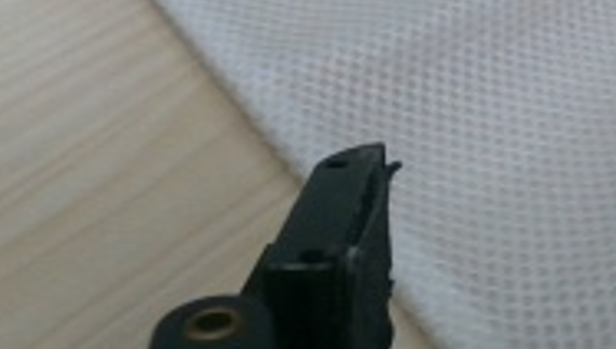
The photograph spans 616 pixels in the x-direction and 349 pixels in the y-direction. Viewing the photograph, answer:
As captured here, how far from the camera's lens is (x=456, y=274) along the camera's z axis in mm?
168

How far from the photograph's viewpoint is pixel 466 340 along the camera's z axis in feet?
0.523

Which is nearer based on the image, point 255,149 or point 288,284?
point 288,284

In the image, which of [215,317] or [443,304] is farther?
[443,304]

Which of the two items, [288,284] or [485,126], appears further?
[485,126]

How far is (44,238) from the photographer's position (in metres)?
0.191

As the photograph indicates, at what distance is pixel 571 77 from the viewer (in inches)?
7.70

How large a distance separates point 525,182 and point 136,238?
0.320 ft

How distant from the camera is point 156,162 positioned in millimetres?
199

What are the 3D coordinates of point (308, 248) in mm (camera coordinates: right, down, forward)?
(0, 8, 78)

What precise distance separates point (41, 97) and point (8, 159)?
21 mm

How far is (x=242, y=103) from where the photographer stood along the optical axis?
0.206 meters

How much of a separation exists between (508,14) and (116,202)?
122mm

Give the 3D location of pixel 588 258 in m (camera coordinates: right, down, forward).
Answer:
(0.068, 0.021, 0.166)

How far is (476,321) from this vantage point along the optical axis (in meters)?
0.162

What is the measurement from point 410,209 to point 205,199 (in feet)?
0.170

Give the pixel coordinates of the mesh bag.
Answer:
(591, 34)

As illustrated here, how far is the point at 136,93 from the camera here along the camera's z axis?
213 millimetres
